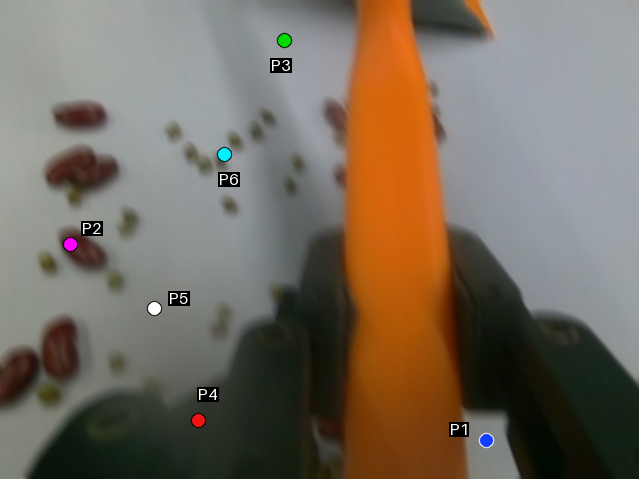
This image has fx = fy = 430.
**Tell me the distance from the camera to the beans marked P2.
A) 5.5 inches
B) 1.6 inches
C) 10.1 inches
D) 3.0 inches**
A

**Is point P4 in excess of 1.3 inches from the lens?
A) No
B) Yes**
B

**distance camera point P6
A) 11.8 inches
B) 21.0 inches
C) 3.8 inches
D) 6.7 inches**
D

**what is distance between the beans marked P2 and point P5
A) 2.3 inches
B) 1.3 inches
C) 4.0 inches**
B

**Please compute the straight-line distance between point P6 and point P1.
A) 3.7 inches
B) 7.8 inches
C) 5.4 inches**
C

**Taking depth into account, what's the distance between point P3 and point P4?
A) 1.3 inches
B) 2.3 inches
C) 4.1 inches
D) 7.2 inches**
D

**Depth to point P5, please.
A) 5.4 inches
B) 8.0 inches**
A

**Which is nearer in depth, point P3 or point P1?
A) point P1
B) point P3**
A

